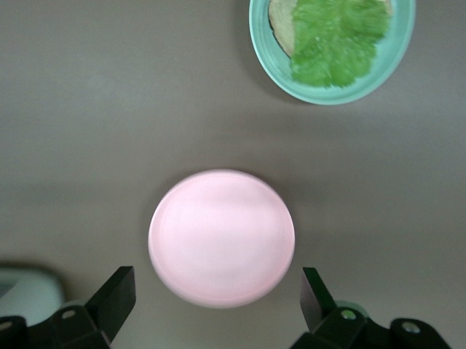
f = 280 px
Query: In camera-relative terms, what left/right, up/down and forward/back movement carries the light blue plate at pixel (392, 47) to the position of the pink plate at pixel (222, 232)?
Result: 216 mm left, 242 mm down, 53 mm forward.
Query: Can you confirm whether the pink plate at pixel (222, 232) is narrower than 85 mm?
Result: No.
